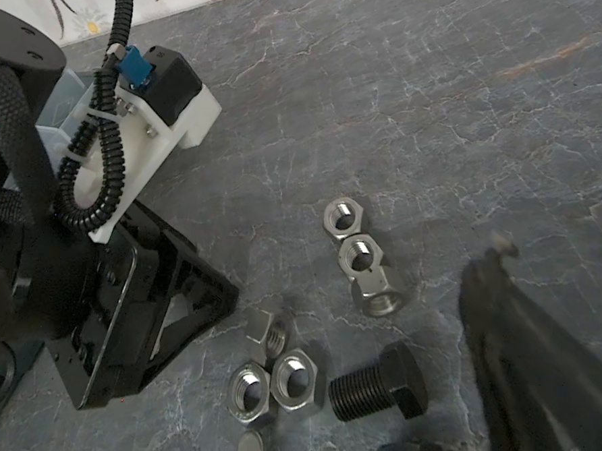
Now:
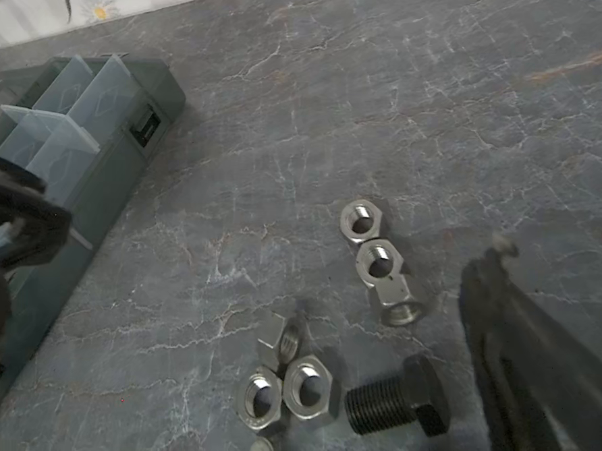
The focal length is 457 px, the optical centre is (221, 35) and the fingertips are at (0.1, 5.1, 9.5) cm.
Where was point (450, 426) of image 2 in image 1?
[427, 408]
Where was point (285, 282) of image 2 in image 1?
[273, 281]
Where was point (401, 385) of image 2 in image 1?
[381, 371]
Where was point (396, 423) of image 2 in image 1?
[377, 408]
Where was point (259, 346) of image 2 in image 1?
[248, 343]
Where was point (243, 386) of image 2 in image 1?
[233, 383]
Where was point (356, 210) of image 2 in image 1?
[338, 208]
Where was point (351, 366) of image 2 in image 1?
[335, 357]
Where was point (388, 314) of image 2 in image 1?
[368, 305]
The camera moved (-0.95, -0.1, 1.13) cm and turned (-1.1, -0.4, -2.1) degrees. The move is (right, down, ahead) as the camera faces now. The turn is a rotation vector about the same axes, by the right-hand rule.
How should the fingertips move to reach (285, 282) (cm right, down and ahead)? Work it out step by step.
Same point in image 1: (273, 281)
Lens distortion: small
Without the rotation = (273, 281) rotated by (1.1, 0.4, 2.1) degrees = (267, 272)
Disparity in x = 267 − 285 = -18 px
Pixels from centre = 267 − 221 = 46 px
Depth = (focal length × move right − pixels from centre × move ahead) / disparity = (457 × (-0.95) − 46 × 1.13) / (-18) = (-434.15 − 51.98) / (-18) = -486.13 / (-18) = 27.0 cm
Right of the camera ≈ 3.8 cm
Down from the camera ≈ 13.7 cm
Offset = (right, down, depth) − fingertips = (3.8, 13.7, 27.0) − (0.1, 5.1, 9.5) = (3.7, 8.6, 17.5) cm
Between the fingers? no
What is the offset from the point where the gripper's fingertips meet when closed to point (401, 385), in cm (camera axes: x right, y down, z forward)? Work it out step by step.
Same point in image 1: (381, 371)
Lens distortion: small
Without the rotation = (381, 371) rotated by (1.1, 0.4, 2.1) degrees = (370, 364)
Disparity in x = 370 − 401 = -31 px
Pixels from centre = 370 − 221 = 149 px
Depth = (focal length × move right − pixels from centre × move ahead) / disparity = (457 × (-0.95) − 149 × 1.13) / (-31) = (-434.15 − 168.37) / (-31) = -602.52 / (-31) = 19.4 cm
Right of the camera ≈ 7.6 cm
Down from the camera ≈ 13.9 cm
Offset = (right, down, depth) − fingertips = (7.6, 13.9, 19.4) − (0.1, 5.1, 9.5) = (7.5, 8.8, 9.9) cm
Between the fingers? no
